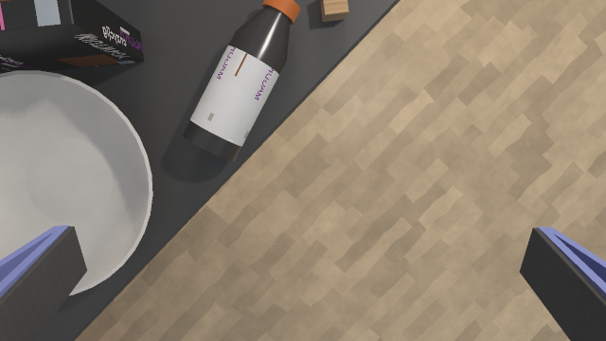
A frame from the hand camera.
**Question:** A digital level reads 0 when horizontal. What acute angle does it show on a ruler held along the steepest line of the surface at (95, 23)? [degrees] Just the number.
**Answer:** 90

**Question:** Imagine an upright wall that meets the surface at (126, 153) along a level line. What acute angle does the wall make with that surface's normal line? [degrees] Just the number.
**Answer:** 40

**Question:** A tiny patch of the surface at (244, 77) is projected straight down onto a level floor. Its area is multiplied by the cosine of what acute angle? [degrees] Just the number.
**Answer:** 8

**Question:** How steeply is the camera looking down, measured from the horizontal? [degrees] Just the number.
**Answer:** 85

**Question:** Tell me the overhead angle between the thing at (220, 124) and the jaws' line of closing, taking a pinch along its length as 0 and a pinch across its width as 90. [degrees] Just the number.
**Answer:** 62

